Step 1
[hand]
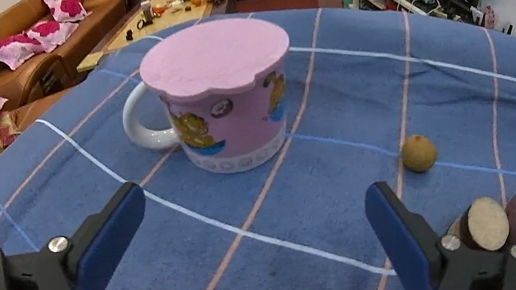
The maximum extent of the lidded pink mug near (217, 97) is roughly 5 inches.
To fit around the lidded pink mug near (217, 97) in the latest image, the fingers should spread 3 inches.
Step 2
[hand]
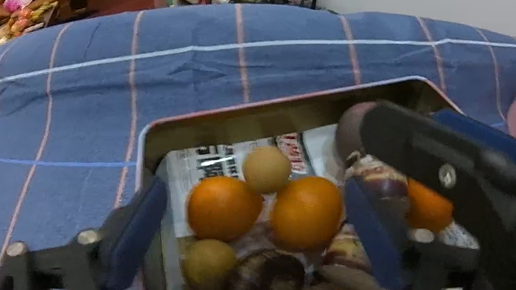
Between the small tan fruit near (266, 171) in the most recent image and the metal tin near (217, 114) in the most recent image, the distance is 2 inches.
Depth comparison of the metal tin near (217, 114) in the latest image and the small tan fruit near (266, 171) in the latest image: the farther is the metal tin.
